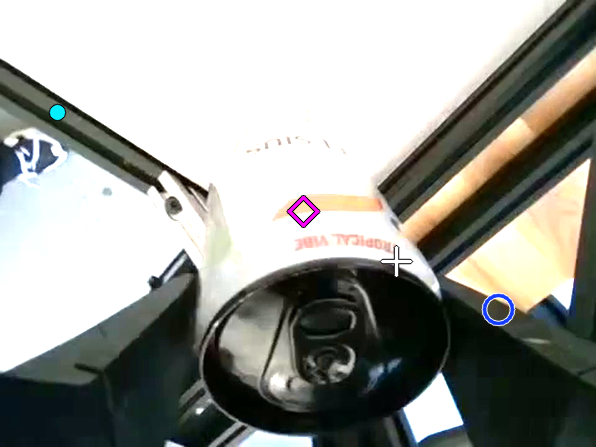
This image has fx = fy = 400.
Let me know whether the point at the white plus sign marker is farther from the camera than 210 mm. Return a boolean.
False
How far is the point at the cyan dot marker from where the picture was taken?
It's roughly 204 mm from the lens.
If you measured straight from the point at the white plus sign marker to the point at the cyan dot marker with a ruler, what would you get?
Best guess: 198 mm.
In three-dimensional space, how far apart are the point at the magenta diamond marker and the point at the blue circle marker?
It's about 46 mm.
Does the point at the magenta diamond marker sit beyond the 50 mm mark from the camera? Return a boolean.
True
